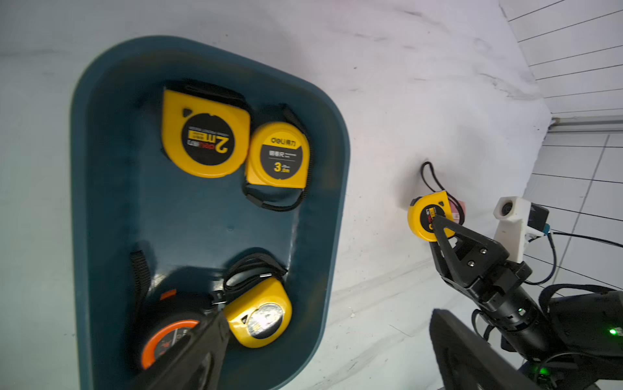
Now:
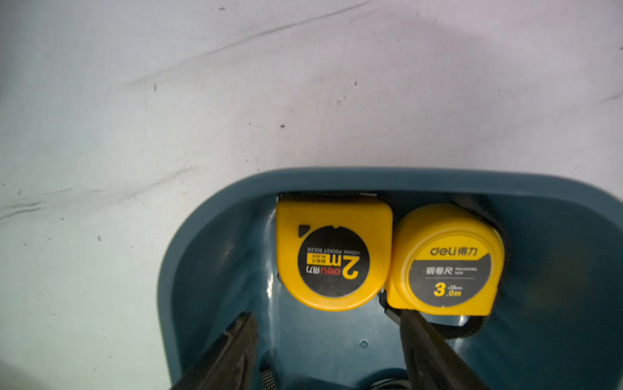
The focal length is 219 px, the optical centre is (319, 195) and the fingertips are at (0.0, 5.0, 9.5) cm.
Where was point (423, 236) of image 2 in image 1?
[264, 129]
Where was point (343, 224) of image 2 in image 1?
[217, 114]
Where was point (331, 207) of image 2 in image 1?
[209, 101]
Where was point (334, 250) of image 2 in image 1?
[210, 131]
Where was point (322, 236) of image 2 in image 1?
[201, 120]
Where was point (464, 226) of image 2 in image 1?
[288, 127]
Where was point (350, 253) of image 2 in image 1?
[222, 134]
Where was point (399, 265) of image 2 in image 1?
[253, 148]
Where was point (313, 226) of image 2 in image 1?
[194, 111]
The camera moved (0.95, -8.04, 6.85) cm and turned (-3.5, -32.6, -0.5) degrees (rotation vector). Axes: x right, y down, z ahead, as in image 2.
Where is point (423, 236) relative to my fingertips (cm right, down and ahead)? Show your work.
Same point in image 1: (264, 129)
Lens distortion: small, but non-square pixels can throw off triangulation
Depth by eye ≈ 10.3 cm
Right of the camera = (x − centre x) × depth / focal length = (423 − 319) × 10.3 / 219 = 4.9 cm
Down from the camera = (y − centre y) × depth / focal length = (236 − 195) × 10.3 / 219 = 1.9 cm
From the fingertips = (right, down, depth) − fingertips = (4.9, 1.9, 10.3) − (0.0, 5.0, 9.5) = (4.9, -3.1, 0.8) cm
Would closing now pinch that exact spot? no
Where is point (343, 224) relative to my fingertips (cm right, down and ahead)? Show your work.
Same point in image 1: (217, 114)
Lens distortion: small, but non-square pixels can throw off triangulation
Depth by eye ≈ 10.2 cm
Right of the camera = (x − centre x) × depth / focal length = (343 − 319) × 10.2 / 219 = 1.1 cm
Down from the camera = (y − centre y) × depth / focal length = (224 − 195) × 10.2 / 219 = 1.4 cm
From the fingertips = (right, down, depth) − fingertips = (1.1, 1.4, 10.2) − (0.0, 5.0, 9.5) = (1.1, -3.6, 0.7) cm
Would closing now pinch that exact spot? no
